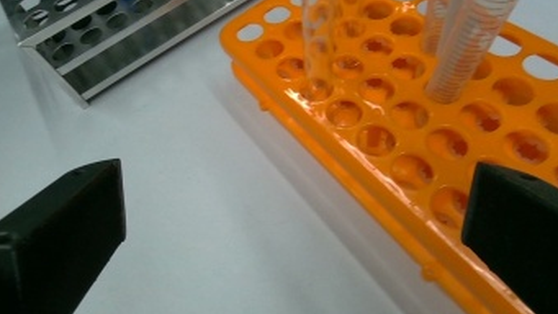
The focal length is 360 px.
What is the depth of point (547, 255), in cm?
6.9
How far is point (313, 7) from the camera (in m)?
0.152
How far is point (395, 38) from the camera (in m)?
0.203
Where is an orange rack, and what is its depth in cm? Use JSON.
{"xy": [400, 144], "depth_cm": 16.8}
